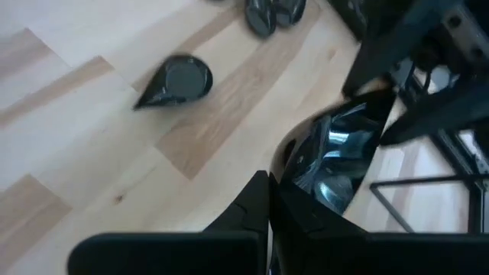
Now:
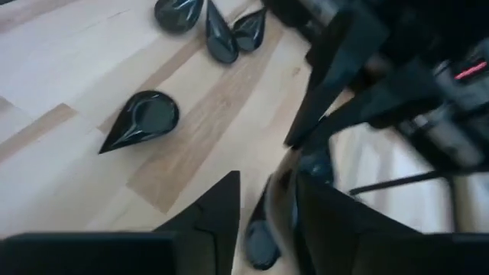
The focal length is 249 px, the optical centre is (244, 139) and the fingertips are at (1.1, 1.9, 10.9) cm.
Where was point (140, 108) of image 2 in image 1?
[174, 71]
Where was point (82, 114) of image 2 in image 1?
[116, 70]
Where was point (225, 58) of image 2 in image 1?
[262, 30]
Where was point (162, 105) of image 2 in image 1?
[196, 71]
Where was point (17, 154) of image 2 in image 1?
[54, 101]
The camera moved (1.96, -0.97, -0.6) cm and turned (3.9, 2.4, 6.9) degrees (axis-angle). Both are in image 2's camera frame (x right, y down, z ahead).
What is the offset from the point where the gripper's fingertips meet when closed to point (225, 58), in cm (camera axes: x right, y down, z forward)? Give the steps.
Match in image 1: (262, 30)
Lens distortion: small
With the camera's turn undone = (262, 30) rotated by (-3.9, -2.4, -6.9) degrees = (239, 49)
Parallax in x = 239 − 225 = 14 px
Pixels from centre = 239 − 244 = -5 px
Depth = (focal length × move right − pixels from centre × move ahead) / parallax = (249 × 1.96 − (-5) × (-0.6)) / 14 = (488.04 − 3) / 14 = 485.04 / 14 = 34.6 cm
Right of the camera ≈ -2.6 cm
Down from the camera ≈ -11.4 cm
Offset = (right, down, depth) − fingertips = (-2.6, -11.4, 34.6) − (1.1, 1.9, 10.9) = (-3.7, -13.3, 23.7) cm
Between the fingers? no
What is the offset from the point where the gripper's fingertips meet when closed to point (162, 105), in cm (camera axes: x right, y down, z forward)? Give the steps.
Match in image 1: (196, 71)
Lens distortion: small
With the camera's turn undone = (196, 71) rotated by (-3.9, -2.4, -6.9) degrees = (179, 95)
Parallax in x = 179 − 162 = 17 px
Pixels from centre = 179 − 244 = -65 px
Depth = (focal length × move right − pixels from centre × move ahead) / parallax = (249 × 1.96 − (-65) × (-0.6)) / 17 = (488.04 − 39) / 17 = 449.04 / 17 = 26.4 cm
Right of the camera = (x − centre x) × depth / focal length = (162 − 244) × 26.4 / 249 = -8.7 cm
Down from the camera = (y − centre y) × depth / focal length = (105 − 139) × 26.4 / 249 = -3.6 cm
Offset = (right, down, depth) − fingertips = (-8.7, -3.6, 26.4) − (1.1, 1.9, 10.9) = (-9.8, -5.5, 15.5) cm
Between the fingers? no
